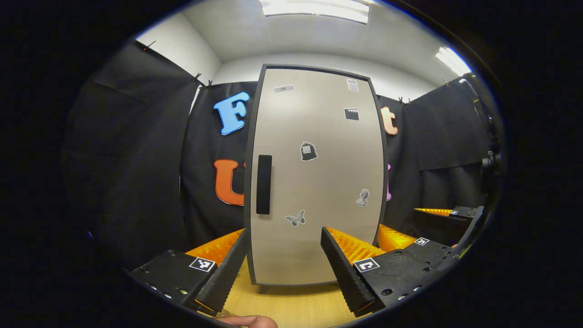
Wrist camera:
Input: Estimate the distance that separates the dark vertical handle at (263, 183) and the tall cabinet at (314, 182).
A. 30 mm
B. 124 mm
C. 253 mm
D. 61 mm
Output: B
Input: From this vantage point, how far off is the tall cabinet at (314, 182)?
A. 196 mm
B. 107 mm
C. 359 mm
D. 59 mm
Output: C
Input: How far away does the dark vertical handle at (263, 183) sit from the point where this was shot?
A. 139 mm
B. 213 mm
C. 325 mm
D. 497 mm
Output: C
Input: The surface at (237, 201) vs the surface at (304, 245): is the first one farther from the camera?
A. Yes
B. No
Output: A
Input: Taking depth into account, what's the distance between the surface at (332, 102) and the surface at (298, 173)?
A. 260 mm
B. 425 mm
Output: A
Input: If I'm looking through this camera, how far away is the surface at (298, 173)?
A. 360 mm
B. 562 mm
Output: A
